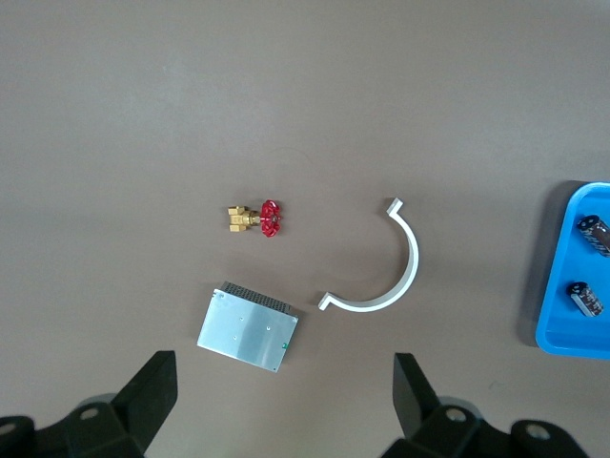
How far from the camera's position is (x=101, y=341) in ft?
1.96

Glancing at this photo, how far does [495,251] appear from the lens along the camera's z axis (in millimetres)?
555

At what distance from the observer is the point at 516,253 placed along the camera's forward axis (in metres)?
0.56

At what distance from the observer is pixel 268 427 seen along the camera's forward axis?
2.061 ft

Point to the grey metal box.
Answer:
[246,329]

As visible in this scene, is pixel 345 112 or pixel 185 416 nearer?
pixel 345 112

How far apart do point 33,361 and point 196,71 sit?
21.21 inches

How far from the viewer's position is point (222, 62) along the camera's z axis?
0.50 metres

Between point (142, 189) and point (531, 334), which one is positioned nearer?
point (142, 189)

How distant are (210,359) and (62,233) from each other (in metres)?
0.30

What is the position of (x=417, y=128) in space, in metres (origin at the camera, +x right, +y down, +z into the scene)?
(0.155, -0.147, 0.519)

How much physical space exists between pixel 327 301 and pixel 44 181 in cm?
45.6

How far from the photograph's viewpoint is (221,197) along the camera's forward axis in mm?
544

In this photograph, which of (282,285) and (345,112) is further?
(282,285)

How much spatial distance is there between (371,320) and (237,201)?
27.6cm

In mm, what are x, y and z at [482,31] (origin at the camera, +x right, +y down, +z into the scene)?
(234, -271, 491)

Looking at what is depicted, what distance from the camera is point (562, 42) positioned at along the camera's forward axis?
49.2cm

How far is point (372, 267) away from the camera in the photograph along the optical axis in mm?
564
